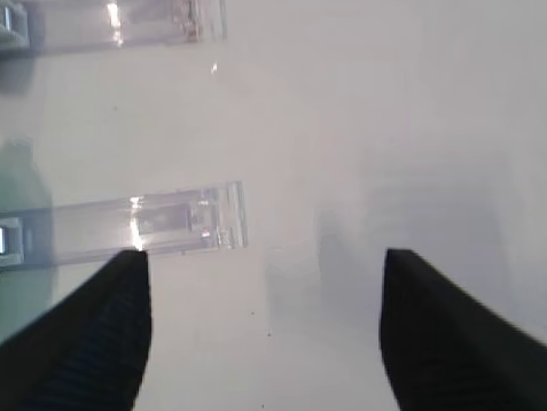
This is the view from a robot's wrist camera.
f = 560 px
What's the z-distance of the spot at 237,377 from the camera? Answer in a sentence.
From where the picture was taken, the spot at 237,377 is about 321 mm away.
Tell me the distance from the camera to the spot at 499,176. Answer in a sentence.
The spot at 499,176 appears at a camera distance of 326 mm.
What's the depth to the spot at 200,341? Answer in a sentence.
Relative to the camera, the spot at 200,341 sits at a depth of 323 mm.
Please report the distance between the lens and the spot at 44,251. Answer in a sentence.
In this image, the depth of the spot at 44,251 is roughly 327 mm.
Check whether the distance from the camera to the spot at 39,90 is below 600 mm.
Yes.
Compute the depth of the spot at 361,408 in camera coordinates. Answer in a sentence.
Relative to the camera, the spot at 361,408 sits at a depth of 320 mm.
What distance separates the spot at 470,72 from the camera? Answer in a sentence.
The range from the camera to the spot at 470,72 is 330 mm.
